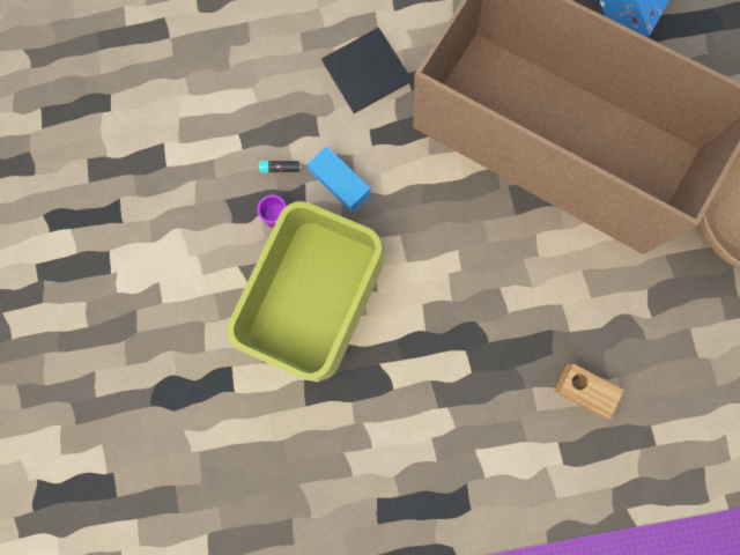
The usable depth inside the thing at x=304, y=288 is 67 millimeters.
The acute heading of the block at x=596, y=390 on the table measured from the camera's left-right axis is 29 deg.
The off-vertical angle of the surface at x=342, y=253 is 90 deg.
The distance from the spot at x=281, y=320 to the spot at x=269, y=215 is 135 millimeters.
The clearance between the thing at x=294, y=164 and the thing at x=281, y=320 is 61 millimeters.
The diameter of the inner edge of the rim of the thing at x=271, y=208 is 31 millimeters.
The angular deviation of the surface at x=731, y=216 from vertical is 90 deg.
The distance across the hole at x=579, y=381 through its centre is 18 millimeters.
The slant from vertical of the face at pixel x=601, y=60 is 0 deg.
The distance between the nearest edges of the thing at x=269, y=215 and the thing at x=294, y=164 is 38 millimeters.
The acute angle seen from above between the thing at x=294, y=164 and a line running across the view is 1 deg.
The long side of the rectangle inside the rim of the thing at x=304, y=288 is 168 millimeters.
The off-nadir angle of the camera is 11 deg.
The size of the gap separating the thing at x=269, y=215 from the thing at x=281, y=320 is 10 millimeters.
